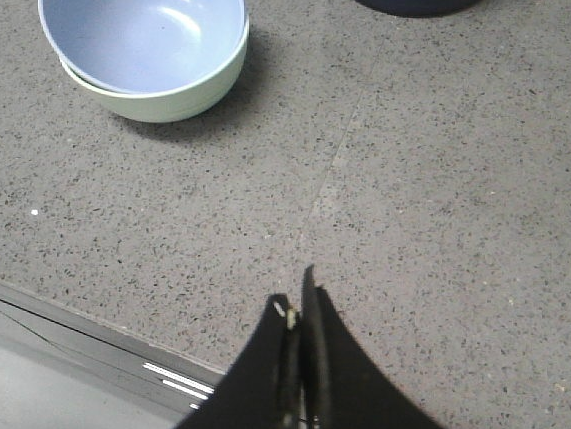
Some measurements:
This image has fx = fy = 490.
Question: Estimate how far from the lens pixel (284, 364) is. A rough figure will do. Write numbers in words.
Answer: eighty-five millimetres

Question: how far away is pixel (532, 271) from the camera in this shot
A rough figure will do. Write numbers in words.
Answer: three hundred two millimetres

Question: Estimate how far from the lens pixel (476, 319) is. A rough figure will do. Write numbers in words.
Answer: two hundred eighty-nine millimetres

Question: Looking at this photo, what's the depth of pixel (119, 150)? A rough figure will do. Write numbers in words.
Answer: three hundred sixty-two millimetres

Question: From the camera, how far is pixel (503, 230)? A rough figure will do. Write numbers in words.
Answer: three hundred seventeen millimetres

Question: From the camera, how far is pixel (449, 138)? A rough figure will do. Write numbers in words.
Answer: three hundred fifty-six millimetres

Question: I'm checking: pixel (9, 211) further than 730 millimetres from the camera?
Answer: no

